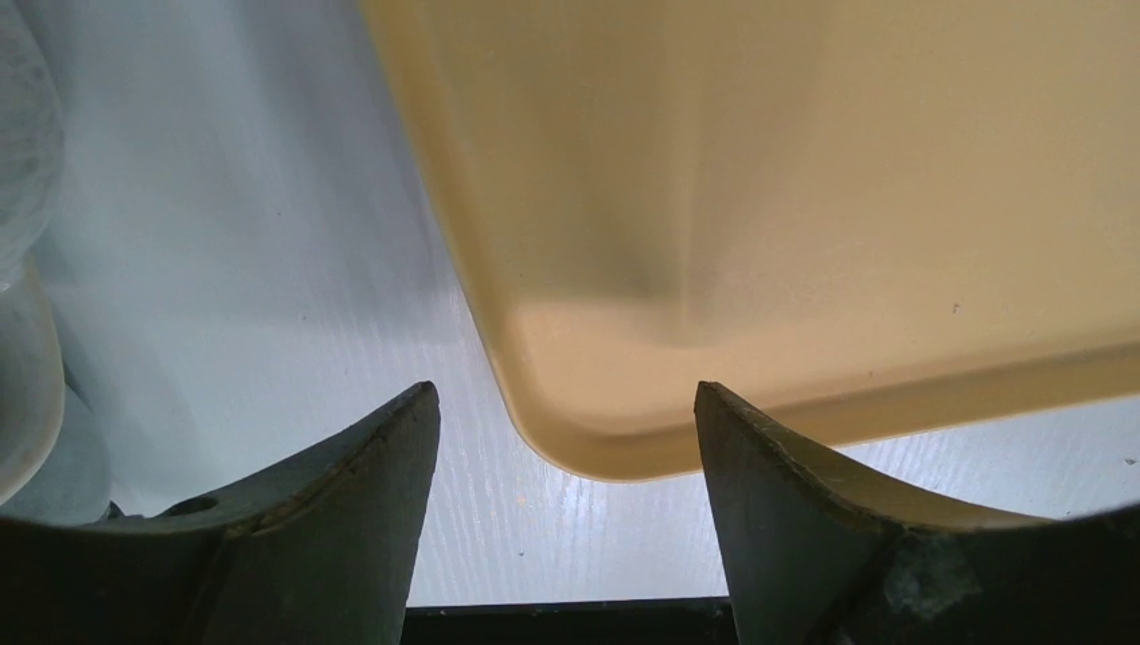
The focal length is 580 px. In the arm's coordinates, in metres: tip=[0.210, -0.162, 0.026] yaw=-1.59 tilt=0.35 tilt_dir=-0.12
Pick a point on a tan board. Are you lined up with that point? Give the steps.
Tan board: at (785, 198)
Going straight down, the gripper lands at: (565, 352)
Gap right in the image ≈ 0.055 m
Gap up in the image ≈ 0.045 m
Image right, in the arm's axes = (cos(yaw), sin(yaw)) = (cos(-1.59), sin(-1.59)) = (-0.019, -1.000)
Image up, in the arm's axes = (-sin(yaw), cos(yaw)) = (1.000, -0.019)
Move = gap right · image right + gap up · image up = 0.055 · (-0.019, -1.000) + 0.045 · (1.000, -0.019) = (0.044, -0.056) m
Goal = tip + move = (0.210, -0.162) + (0.044, -0.056) = (0.254, -0.218) m
Length of the move = √(0.044² + (-0.056)²) = 0.071 m
Lined up (within 0.02 m)? 0.071 ≥ 0.02, so no
